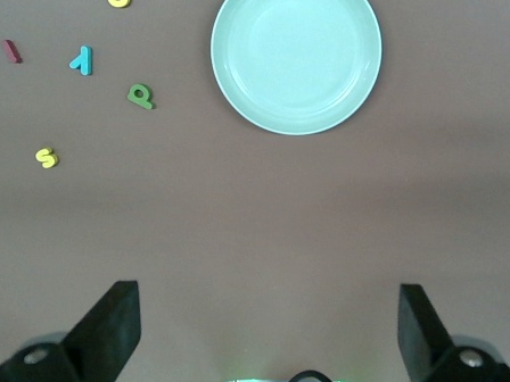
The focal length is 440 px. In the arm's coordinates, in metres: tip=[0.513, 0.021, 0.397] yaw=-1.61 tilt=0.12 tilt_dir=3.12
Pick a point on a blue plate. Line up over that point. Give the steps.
Blue plate: pixel (295, 40)
Going straight down, the gripper lands at: (289, 108)
Error right in the picture ≈ 0.009 m
Error up in the picture ≈ 0.082 m
Picture right, in the arm's axes = (cos(yaw), sin(yaw)) = (cos(-1.61), sin(-1.61)) = (-0.039, -0.999)
Picture up, in the arm's axes = (-sin(yaw), cos(yaw)) = (0.999, -0.039)
Move = error right × picture right + error up × picture up = 0.009 × (-0.039, -0.999) + 0.082 × (0.999, -0.039) = (0.082, -0.012) m
Goal = tip + move = (0.513, 0.021) + (0.082, -0.012) = (0.595, 0.009) m
Length of the move = √(0.082² + (-0.012)²) = 0.083 m
Already lined up (within 0.02 m)? 0.083 ≥ 0.02, so no
